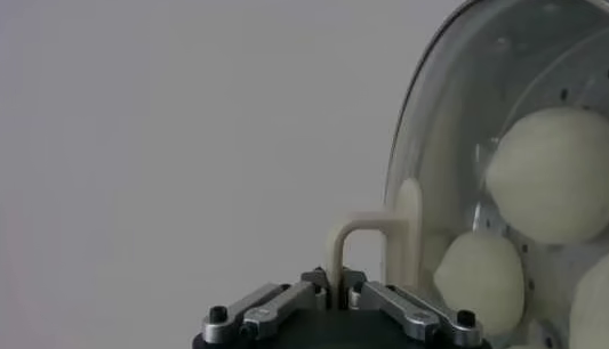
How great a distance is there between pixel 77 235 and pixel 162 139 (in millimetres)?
143

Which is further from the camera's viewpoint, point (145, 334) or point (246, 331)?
point (145, 334)

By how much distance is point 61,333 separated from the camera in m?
0.425

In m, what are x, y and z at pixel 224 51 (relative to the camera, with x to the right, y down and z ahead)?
(-0.088, -0.135, 0.418)

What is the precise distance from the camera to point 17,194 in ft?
1.361

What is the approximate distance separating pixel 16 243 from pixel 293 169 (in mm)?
314

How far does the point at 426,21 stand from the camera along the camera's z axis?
42.0cm

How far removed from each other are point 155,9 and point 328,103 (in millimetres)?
210

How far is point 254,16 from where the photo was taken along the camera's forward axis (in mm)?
416

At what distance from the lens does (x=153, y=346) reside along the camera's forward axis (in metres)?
0.429

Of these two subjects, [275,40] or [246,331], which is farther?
[275,40]

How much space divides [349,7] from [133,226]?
343mm

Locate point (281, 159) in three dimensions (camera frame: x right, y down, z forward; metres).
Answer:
(-0.025, -0.017, 0.428)

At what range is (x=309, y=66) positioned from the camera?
16.71 inches

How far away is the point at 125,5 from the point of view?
1.336ft

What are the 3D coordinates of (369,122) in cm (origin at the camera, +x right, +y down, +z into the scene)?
(7.4, -5.9, 42.7)

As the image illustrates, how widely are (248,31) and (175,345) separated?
0.363m

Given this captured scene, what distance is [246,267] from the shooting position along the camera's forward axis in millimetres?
430

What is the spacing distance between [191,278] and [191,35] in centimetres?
26.9

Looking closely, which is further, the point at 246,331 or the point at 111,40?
the point at 111,40

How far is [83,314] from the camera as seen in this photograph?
0.425m
